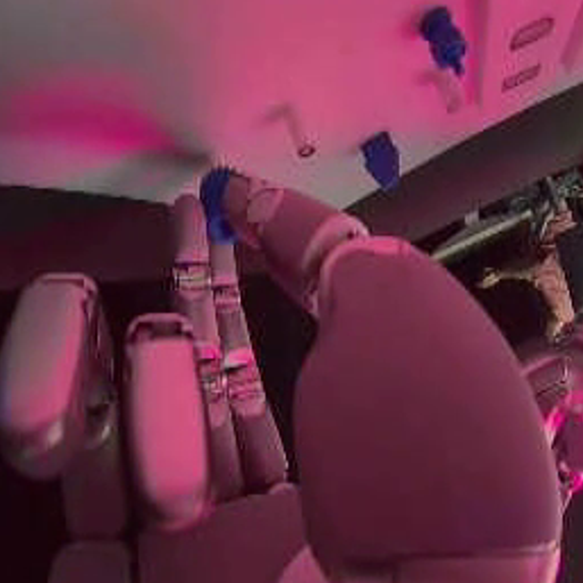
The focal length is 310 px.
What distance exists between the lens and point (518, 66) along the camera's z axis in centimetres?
11.9

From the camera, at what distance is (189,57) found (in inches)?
3.29

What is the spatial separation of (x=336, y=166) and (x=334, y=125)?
0.045 m

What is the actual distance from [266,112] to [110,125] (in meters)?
0.063

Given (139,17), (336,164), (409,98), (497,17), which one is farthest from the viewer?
(336,164)

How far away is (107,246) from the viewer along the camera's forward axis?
0.176m

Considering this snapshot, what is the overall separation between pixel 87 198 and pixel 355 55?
129 mm

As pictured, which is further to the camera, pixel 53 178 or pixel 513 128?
pixel 513 128

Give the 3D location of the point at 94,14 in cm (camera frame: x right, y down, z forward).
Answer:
(-5.0, -5.7, 5.6)

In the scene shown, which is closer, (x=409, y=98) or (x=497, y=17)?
(x=497, y=17)

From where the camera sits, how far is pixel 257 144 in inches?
5.57

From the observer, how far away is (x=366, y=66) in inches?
4.50

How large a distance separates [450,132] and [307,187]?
0.111 meters

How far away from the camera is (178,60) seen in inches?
3.24

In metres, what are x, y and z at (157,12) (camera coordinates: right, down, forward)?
(-0.036, -0.060, 0.065)

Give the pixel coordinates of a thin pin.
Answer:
[293,130]

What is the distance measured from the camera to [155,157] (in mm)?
121

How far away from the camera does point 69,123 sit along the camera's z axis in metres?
0.082
